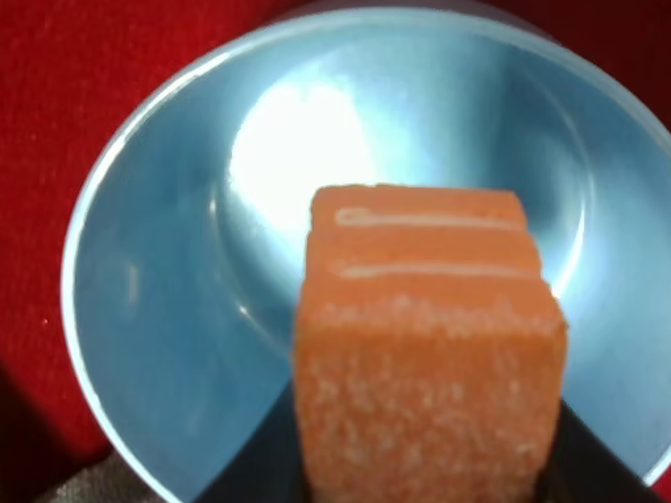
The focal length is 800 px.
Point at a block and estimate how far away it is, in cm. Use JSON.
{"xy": [430, 367], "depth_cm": 7.8}
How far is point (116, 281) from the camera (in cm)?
15.5
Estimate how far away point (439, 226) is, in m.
0.093
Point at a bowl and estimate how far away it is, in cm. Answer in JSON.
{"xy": [145, 329], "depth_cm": 16.4}
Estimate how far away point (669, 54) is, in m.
0.181
